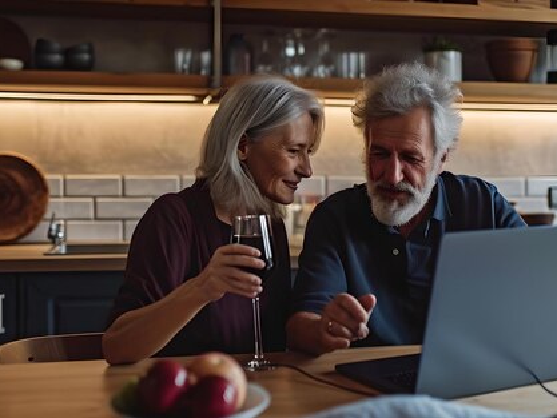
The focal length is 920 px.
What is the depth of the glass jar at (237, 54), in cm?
365.4
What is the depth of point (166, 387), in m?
1.110
